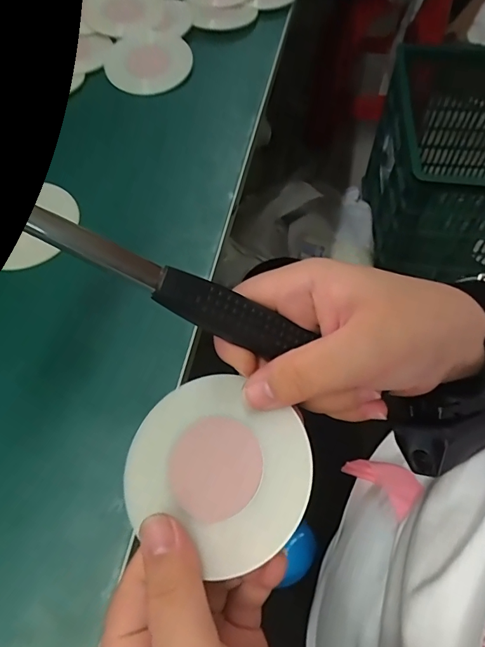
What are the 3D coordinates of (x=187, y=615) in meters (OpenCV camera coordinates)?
(-0.021, 0.110, 0.164)

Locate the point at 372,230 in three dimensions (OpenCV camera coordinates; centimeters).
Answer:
(33.5, -24.0, 112.2)

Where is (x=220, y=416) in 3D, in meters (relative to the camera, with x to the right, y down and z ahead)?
(-0.011, 0.045, 0.210)

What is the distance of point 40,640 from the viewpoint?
0.217 meters

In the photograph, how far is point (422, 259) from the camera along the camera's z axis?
1.017 meters

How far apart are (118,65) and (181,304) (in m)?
0.364

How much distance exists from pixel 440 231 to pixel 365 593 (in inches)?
32.46

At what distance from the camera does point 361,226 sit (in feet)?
3.692

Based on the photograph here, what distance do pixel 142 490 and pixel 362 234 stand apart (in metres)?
1.018

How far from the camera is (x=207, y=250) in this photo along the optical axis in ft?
1.090

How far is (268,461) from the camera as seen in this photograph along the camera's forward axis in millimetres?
195

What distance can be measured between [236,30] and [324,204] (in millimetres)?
662

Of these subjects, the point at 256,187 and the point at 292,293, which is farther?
the point at 256,187

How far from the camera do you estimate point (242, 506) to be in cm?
18.9

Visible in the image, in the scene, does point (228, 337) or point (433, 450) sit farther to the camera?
point (433, 450)

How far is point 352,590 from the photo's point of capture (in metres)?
0.301

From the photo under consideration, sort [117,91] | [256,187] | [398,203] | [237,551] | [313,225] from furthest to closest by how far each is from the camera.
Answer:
1. [256,187]
2. [313,225]
3. [398,203]
4. [117,91]
5. [237,551]

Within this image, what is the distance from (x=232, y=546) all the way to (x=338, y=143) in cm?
156.8

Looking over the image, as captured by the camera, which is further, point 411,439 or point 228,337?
point 411,439

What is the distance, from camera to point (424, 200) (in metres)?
0.864

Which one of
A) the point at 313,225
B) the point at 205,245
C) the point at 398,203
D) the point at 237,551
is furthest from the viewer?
the point at 313,225

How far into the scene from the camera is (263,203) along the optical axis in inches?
39.28
